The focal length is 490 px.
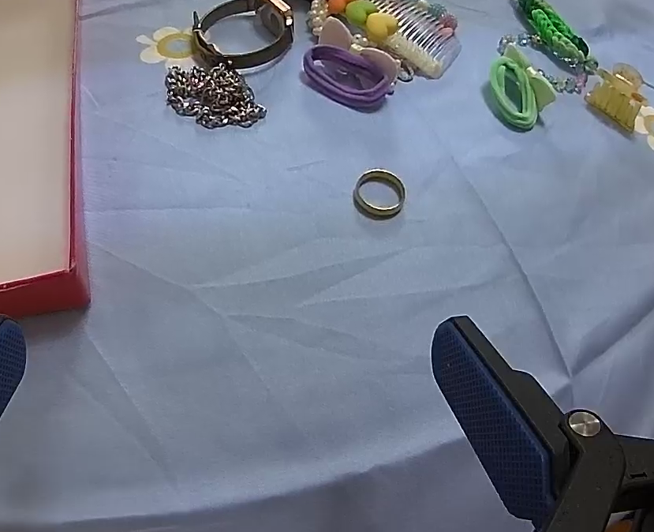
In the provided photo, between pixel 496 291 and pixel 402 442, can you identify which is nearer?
pixel 402 442

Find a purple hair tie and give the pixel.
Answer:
(343, 73)

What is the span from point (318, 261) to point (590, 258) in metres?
0.14

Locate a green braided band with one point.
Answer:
(552, 21)

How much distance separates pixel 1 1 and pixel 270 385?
0.33 m

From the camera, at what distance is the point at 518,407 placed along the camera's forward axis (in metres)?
0.08

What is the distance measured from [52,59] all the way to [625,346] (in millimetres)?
349

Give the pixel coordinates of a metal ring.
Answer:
(380, 192)

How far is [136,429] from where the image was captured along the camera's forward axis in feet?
0.52

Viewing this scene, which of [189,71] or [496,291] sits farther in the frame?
[189,71]

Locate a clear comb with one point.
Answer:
[422,29]

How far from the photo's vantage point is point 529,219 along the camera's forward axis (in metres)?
0.23

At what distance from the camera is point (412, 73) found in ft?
0.87

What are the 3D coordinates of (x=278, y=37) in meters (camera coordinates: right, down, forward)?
(-0.024, -0.128, 0.252)

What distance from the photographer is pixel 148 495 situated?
0.15 meters

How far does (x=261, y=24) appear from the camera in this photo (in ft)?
0.89

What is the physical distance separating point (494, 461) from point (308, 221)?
141mm

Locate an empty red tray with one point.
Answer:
(63, 104)

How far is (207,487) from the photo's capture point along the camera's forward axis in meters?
0.15

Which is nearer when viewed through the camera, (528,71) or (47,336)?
(47,336)

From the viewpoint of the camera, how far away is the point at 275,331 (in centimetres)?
18.5

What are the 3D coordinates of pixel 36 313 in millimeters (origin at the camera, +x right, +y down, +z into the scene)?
(-111, 23, 166)

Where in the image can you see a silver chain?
(214, 98)
